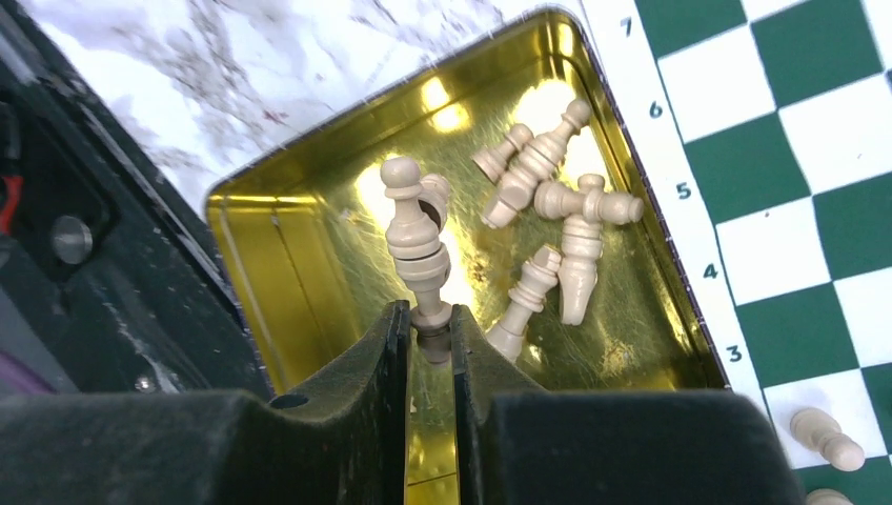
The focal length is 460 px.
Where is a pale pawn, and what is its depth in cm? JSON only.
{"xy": [533, 167], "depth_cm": 19.3}
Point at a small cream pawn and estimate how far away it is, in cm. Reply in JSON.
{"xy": [540, 267], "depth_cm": 19.7}
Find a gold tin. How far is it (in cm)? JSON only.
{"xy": [302, 210], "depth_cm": 24.0}
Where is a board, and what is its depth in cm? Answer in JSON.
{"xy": [751, 79], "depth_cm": 18.4}
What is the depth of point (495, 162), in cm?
19.9
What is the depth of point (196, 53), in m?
0.255
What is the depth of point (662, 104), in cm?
19.4
